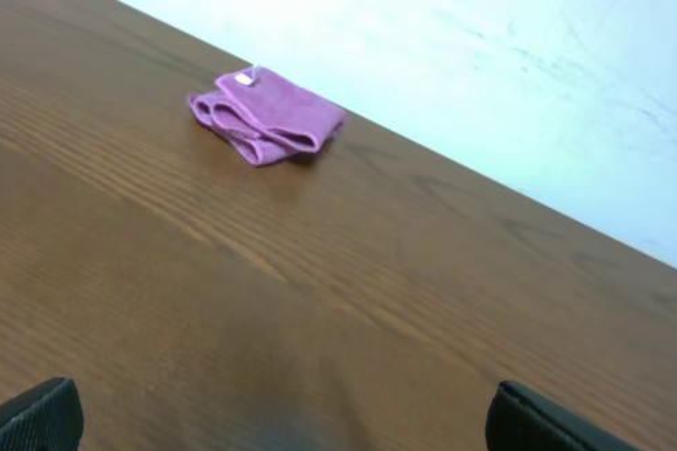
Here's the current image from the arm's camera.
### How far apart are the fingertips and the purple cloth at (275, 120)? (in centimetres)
36.6 centimetres

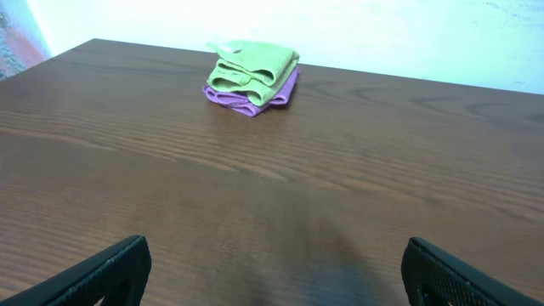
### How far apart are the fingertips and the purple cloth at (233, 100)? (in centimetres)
35.6 centimetres

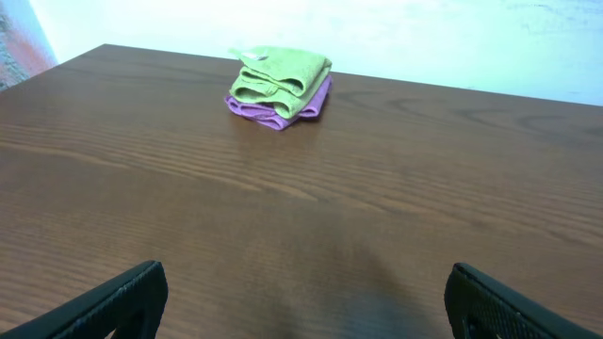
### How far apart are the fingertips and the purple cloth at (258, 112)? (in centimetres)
35.8 centimetres

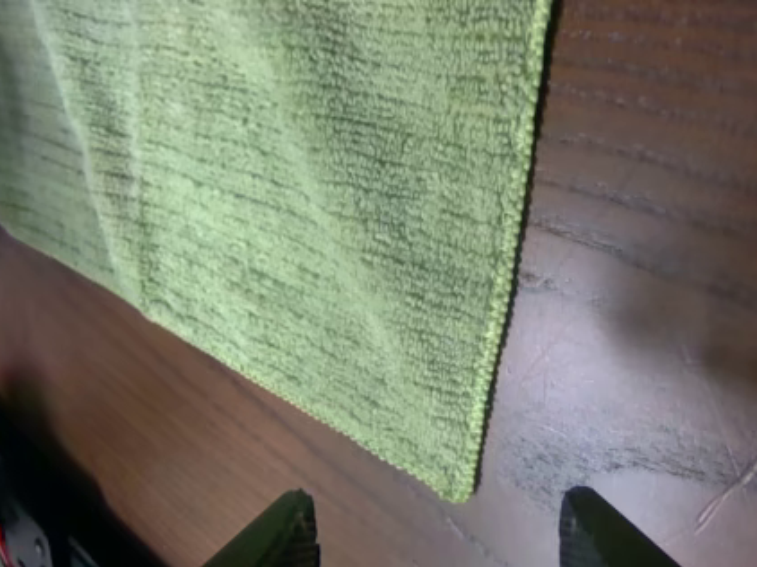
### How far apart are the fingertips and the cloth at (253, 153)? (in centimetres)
12.6 centimetres

